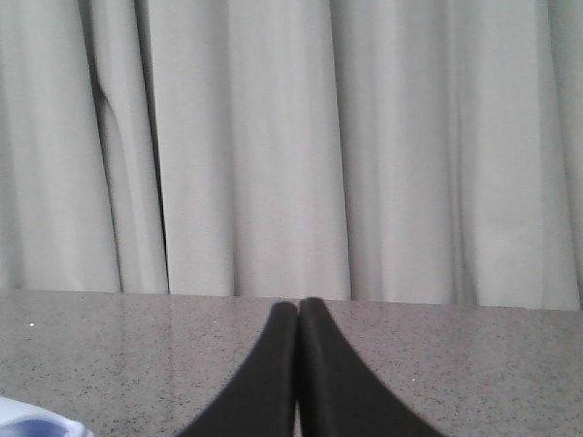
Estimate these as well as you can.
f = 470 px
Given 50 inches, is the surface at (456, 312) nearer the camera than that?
yes
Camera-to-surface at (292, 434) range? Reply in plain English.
The surface at (292, 434) sits about 2.6 inches away.
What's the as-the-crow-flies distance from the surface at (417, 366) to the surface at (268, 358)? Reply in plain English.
Just about 16.8 inches.
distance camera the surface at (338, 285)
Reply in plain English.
Roughly 26.0 inches from the viewpoint.
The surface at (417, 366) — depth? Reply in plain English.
Roughly 18.7 inches from the viewpoint.
